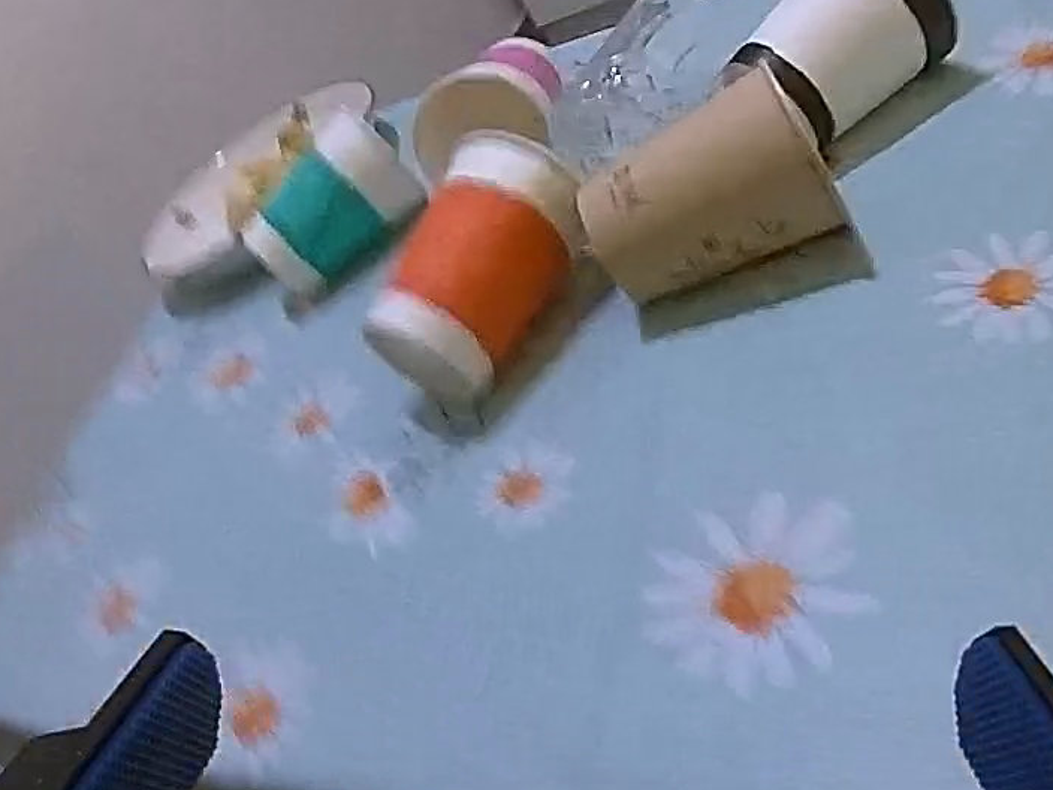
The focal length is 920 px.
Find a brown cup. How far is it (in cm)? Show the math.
Pixel: (721, 189)
Edge pixels: (587, 237), (814, 141)
Size in pixels = sqrt((814 - 587)**2 + (237 - 141)**2) = 246 px
True size ~ 8.9 cm
Distance = focal length * true size / size in pixels = 920 * 8.9 / 246 = 33.3 cm
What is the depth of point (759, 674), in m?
0.233
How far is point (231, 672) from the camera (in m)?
0.325
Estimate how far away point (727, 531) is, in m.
0.270
